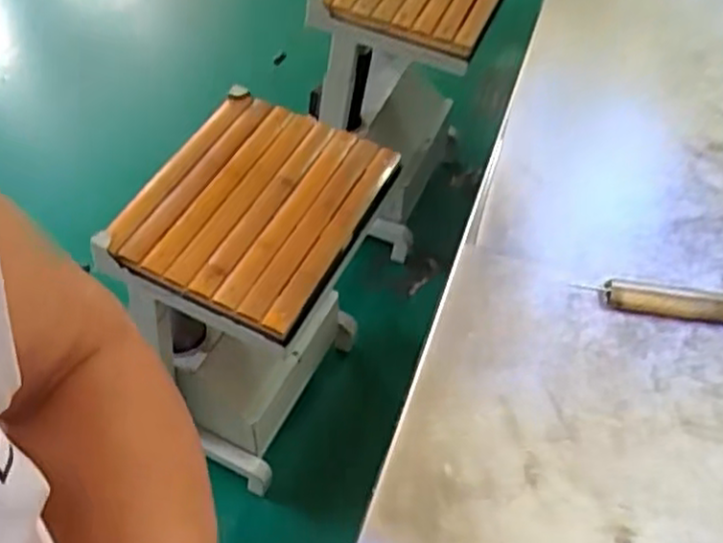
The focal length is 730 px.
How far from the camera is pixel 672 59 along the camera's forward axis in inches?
33.24

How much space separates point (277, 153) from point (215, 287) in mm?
257

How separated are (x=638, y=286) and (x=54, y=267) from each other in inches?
17.87

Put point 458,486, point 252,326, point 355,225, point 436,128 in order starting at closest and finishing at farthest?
point 458,486 < point 252,326 < point 355,225 < point 436,128

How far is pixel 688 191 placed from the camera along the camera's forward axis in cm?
71.1

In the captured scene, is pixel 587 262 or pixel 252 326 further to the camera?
pixel 252 326

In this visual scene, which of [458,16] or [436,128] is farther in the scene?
[436,128]

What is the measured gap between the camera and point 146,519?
0.312 m

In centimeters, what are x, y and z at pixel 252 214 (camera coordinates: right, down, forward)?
(-14.9, -7.5, 97.8)

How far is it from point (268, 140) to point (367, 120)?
0.497 metres

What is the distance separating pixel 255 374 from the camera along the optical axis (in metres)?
1.092

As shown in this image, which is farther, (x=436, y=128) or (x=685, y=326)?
(x=436, y=128)

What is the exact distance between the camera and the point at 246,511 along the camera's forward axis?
1205 mm

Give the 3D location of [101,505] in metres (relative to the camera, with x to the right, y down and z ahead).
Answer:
(-0.121, 0.108, 0.315)

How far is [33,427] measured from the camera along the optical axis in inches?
12.94

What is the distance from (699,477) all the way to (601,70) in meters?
0.464

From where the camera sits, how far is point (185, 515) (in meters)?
0.315

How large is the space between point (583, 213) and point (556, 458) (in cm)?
23.9

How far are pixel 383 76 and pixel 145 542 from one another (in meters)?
1.288

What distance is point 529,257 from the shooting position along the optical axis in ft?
2.048

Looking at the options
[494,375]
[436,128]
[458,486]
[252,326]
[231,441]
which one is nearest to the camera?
[458,486]

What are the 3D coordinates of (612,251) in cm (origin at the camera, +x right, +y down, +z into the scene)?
(20.1, -1.2, 64.4)

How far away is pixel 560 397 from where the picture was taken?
54.4cm
